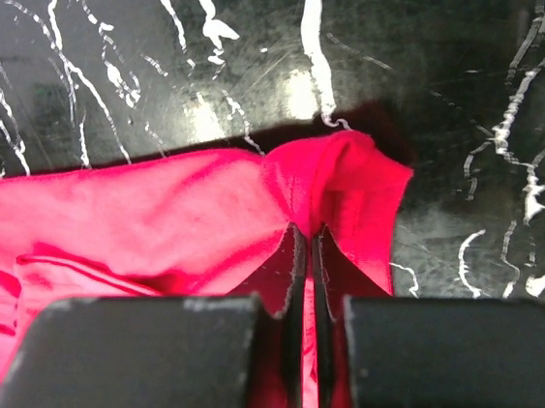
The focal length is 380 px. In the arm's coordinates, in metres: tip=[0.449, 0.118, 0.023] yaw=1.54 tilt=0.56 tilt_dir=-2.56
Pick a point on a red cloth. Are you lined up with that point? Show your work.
Red cloth: pixel (184, 224)
Going straight down, the gripper lands at: (318, 215)
Offset right in the image ≈ -0.060 m
Offset up in the image ≈ -0.009 m
Image right, in the arm's axes = (cos(yaw), sin(yaw)) = (cos(1.54), sin(1.54)) = (0.031, 1.000)
Image up, in the arm's axes = (-sin(yaw), cos(yaw)) = (-1.000, 0.031)
Move = offset right × image right + offset up × image up = -0.060 × (0.031, 1.000) + (-0.009) × (-1.000, 0.031) = (0.007, -0.060) m
Goal = tip + move = (0.449, 0.118) + (0.007, -0.060) = (0.456, 0.058) m
Distance to move = √(0.007² + (-0.060)²) = 0.060 m
Lined up (within 0.02 m)? 0.060 ≥ 0.02, so no
